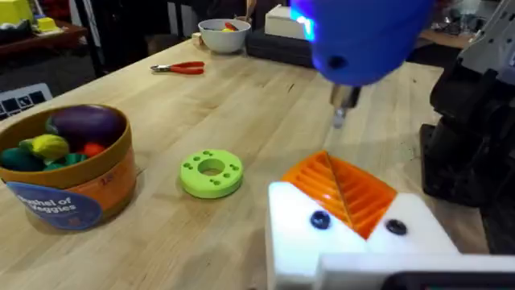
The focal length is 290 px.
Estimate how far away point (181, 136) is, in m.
0.505
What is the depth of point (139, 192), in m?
0.392
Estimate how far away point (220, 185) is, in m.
0.380
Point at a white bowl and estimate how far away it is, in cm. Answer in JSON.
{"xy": [223, 34], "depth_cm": 79.3}
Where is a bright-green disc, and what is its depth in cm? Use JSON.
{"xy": [211, 172], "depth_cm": 42.3}
